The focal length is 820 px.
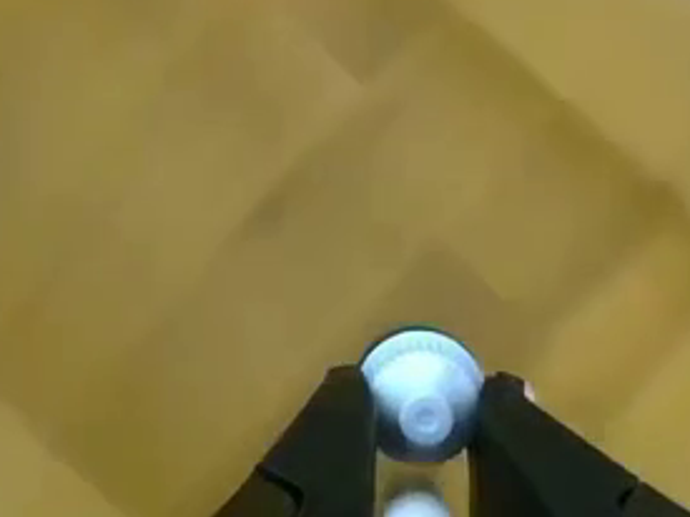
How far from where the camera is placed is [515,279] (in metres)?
0.227

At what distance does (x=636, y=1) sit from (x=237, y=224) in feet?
0.429

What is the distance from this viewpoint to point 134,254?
23.6 centimetres

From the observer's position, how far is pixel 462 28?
232 millimetres

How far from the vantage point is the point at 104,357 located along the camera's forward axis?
0.234 m

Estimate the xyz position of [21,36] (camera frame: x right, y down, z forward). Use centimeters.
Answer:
(-9.4, -6.5, 24.1)

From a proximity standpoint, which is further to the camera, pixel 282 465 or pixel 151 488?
pixel 151 488

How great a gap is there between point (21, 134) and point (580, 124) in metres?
0.161

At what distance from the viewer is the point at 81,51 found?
0.239 metres

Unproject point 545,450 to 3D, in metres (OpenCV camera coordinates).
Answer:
(0.020, 0.019, 0.079)

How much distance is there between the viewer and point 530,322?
0.226 metres

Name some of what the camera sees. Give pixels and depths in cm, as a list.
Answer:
- small white-capped bottle [422,395]: 10.1 cm

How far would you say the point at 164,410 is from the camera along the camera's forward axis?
0.233 meters

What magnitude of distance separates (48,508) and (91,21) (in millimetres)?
139

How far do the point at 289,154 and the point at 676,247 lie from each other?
0.367ft

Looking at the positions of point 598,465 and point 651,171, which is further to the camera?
point 651,171

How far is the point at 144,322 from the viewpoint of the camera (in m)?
0.235
